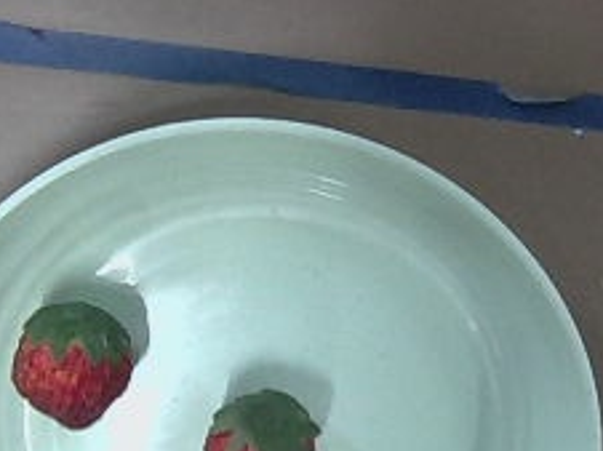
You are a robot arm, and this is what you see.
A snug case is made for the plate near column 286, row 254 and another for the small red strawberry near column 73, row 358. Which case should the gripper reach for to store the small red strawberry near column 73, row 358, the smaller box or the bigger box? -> the smaller box
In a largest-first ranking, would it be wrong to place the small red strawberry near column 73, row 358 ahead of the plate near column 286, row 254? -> yes
